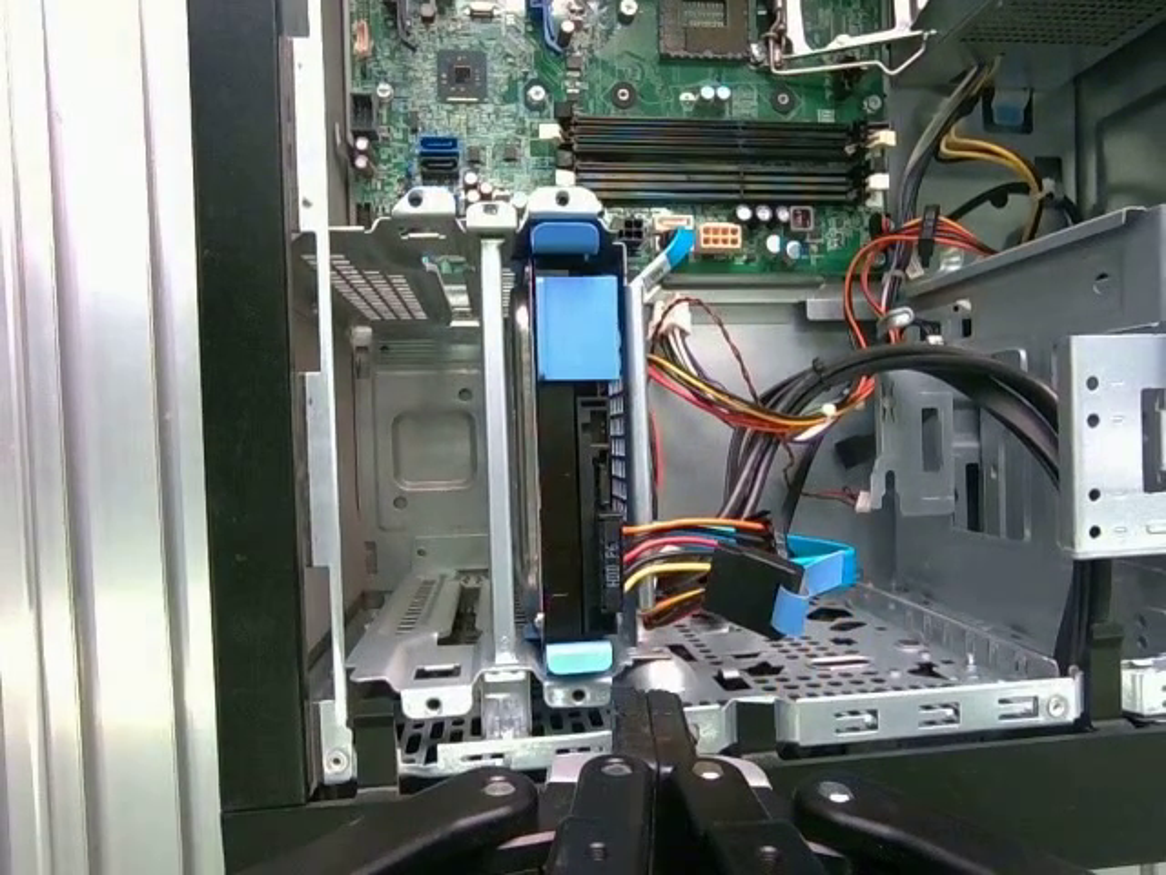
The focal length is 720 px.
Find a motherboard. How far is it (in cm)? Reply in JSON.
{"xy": [645, 101], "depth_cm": 32.9}
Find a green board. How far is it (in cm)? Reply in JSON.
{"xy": [500, 126], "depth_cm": 32.2}
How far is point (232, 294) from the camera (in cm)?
15.8
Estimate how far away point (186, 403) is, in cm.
32.6
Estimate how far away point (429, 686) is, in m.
0.180
